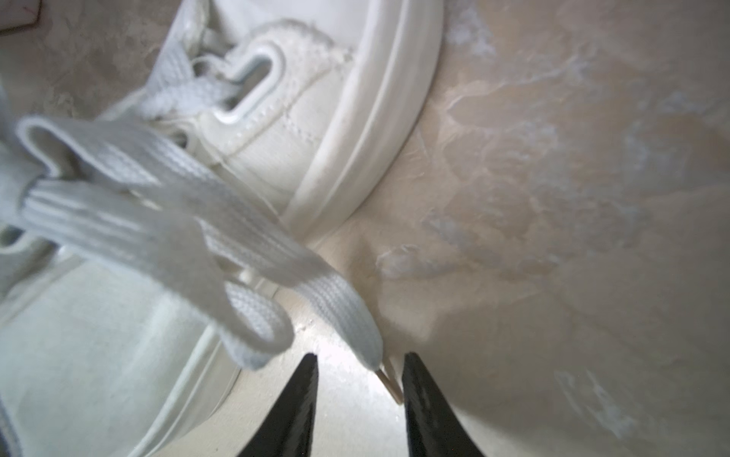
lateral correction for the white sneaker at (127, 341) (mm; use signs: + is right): -71
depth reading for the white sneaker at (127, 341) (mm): 79
